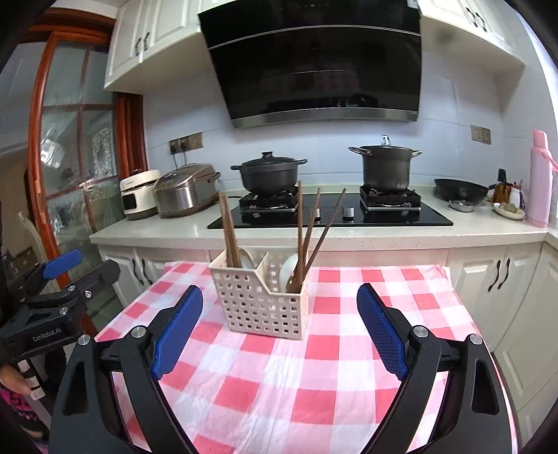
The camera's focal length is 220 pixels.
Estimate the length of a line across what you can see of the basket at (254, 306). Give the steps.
True size ≈ 15.7 cm
Edge pixels: (258, 247), (258, 334)
Apparent size = 334 − 247 = 87 px
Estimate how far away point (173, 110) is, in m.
1.076
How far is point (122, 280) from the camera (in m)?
0.853
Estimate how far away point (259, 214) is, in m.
0.772
